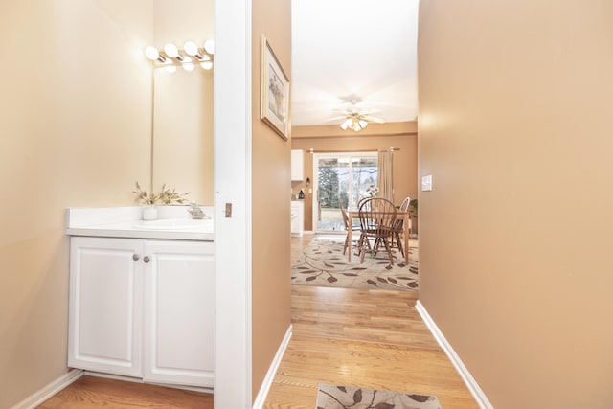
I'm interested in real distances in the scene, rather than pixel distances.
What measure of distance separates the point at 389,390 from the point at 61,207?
1.92 metres

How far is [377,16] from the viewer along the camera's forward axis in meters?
2.60

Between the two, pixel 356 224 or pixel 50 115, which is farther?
pixel 356 224

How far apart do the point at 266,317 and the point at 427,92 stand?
1994 millimetres

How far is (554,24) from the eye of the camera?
782mm

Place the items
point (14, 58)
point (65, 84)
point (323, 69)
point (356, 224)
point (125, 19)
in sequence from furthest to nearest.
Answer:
point (356, 224), point (323, 69), point (125, 19), point (65, 84), point (14, 58)

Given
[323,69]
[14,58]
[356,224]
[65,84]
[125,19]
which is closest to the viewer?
[14,58]

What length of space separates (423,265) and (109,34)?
9.00ft

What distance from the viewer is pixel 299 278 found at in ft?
9.63

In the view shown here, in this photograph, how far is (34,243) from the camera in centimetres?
115

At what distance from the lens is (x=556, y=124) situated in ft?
2.54

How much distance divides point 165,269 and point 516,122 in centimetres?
164

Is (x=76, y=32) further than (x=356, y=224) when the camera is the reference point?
No

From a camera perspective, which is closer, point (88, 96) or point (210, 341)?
point (210, 341)

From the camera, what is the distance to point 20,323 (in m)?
1.11

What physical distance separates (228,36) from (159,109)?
1185mm

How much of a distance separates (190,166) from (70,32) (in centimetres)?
90

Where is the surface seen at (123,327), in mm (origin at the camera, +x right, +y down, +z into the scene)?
(-922, 616, 1241)

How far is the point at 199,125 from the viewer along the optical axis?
180 cm

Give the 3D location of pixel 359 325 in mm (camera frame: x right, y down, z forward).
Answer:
(409, 928, 1898)

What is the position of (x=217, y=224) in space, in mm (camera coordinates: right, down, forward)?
(-355, 81, 989)

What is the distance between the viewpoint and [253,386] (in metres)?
1.07

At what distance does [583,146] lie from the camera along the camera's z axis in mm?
685
